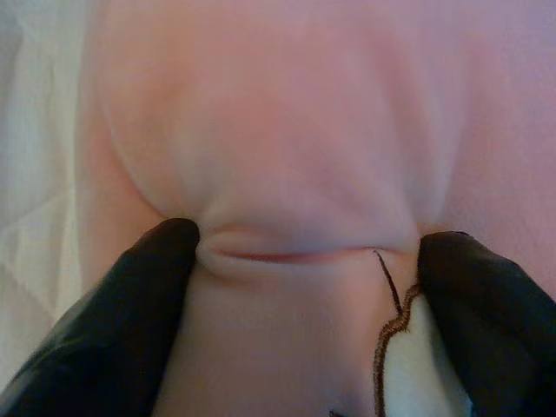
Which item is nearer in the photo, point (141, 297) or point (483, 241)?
point (141, 297)

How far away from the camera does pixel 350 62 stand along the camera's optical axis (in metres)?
0.082

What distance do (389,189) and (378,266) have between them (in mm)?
18

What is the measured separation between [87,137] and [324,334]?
0.087 metres

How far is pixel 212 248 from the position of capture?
0.082m

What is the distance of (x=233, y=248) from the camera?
8.0 centimetres

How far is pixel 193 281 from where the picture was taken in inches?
3.22

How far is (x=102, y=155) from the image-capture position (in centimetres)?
10.1

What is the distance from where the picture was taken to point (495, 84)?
9.2cm

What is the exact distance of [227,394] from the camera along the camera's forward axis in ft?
0.236

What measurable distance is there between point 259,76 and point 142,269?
0.048 m

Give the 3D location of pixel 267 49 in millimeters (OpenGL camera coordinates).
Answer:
(-3, 37, -80)

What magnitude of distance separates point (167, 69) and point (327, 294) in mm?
66

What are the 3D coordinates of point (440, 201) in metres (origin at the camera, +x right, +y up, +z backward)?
(0.042, 0.002, -0.093)

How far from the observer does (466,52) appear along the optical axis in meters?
0.090

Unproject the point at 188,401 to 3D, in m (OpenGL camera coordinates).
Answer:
(-0.018, -0.038, -0.071)

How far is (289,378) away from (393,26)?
0.085 m

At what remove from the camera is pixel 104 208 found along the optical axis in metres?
0.103

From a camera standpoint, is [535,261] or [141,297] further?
[535,261]

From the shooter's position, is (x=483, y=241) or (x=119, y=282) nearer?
(x=119, y=282)
